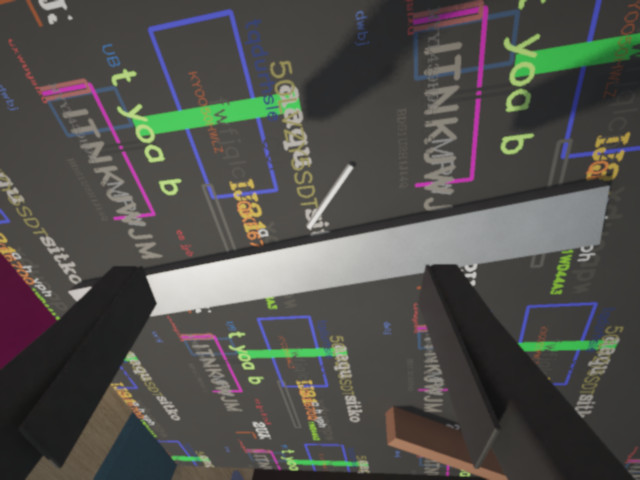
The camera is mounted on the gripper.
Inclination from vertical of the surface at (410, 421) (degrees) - 0 degrees
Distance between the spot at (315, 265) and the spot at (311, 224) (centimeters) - 2.2 centimetres
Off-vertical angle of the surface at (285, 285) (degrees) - 90 degrees
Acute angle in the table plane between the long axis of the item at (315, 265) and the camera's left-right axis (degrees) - 17 degrees
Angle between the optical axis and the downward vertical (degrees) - 34 degrees
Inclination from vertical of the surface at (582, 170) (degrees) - 90 degrees
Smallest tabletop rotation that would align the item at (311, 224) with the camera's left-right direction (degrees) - 59 degrees
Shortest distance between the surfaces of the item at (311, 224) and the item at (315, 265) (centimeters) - 0.5 centimetres
